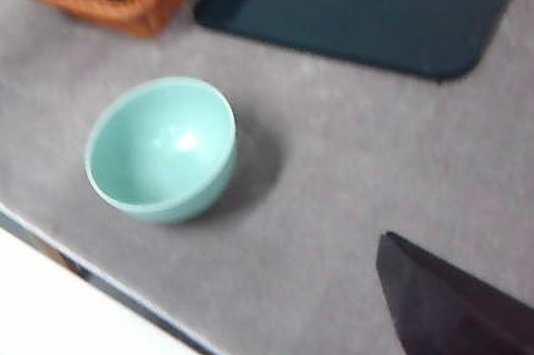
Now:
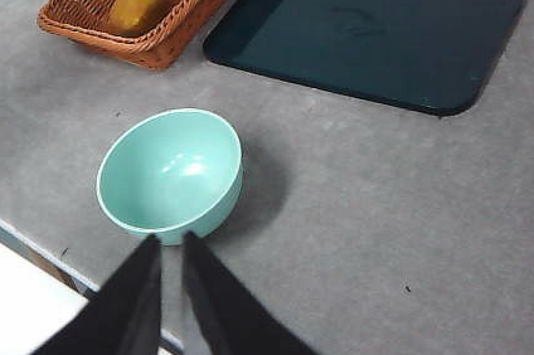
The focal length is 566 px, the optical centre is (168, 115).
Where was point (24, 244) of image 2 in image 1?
[15, 222]
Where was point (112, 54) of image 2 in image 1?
[99, 21]
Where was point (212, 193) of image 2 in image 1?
[205, 166]
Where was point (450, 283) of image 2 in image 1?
[450, 257]
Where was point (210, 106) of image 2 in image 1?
[202, 75]
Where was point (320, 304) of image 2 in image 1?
[317, 279]
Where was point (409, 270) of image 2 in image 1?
hidden
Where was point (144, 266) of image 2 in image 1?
on the gripper
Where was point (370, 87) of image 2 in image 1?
[368, 52]
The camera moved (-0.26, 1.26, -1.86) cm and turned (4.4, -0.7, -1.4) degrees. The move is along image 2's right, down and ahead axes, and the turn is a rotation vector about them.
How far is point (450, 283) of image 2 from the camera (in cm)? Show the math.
Match in image 1: (450, 257)
Lens distortion: small
Without the rotation = (450, 257) rotated by (-4.4, 0.7, 1.4) degrees = (461, 312)
Shift in y = 312 - 283 = 29 px
Pixels from centre = 312 - 115 = 197 px
Depth = (focal length × move down - pixels from centre × move ahead) / shift = (566 × 1.26 - 197 × (-1.86)) / 29 = (713.16 - (-366.42)) / 29 = 1079.58 / 29 = 37.2 cm
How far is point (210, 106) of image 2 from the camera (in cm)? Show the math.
Match in image 1: (202, 75)
Lens distortion: small
Without the rotation = (202, 75) rotated by (-4.4, 0.7, 1.4) degrees = (209, 119)
Shift in y = 119 - 106 = 13 px
Pixels from centre = 119 - 115 = 4 px
Depth = (focal length × move down - pixels from centre × move ahead) / shift = (566 × 1.26 - 4 × (-1.86)) / 13 = (713.16 - (-7.44)) / 13 = 720.6 / 13 = 55.4 cm
